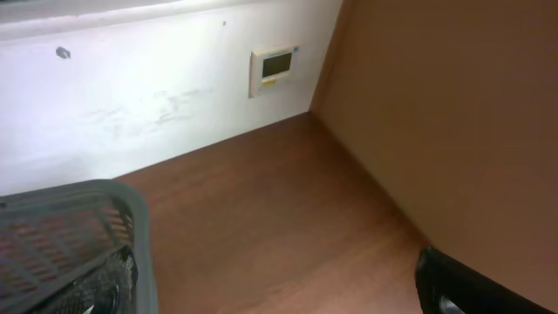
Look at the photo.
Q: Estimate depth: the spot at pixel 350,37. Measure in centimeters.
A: 71.6 centimeters.
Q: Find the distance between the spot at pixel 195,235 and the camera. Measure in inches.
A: 24.6 inches.
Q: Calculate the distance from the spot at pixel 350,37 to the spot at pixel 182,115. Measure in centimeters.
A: 45.9 centimeters.
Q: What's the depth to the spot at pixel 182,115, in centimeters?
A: 66.6 centimeters.
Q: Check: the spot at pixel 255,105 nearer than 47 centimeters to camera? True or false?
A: False.
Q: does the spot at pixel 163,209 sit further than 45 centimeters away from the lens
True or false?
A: True.
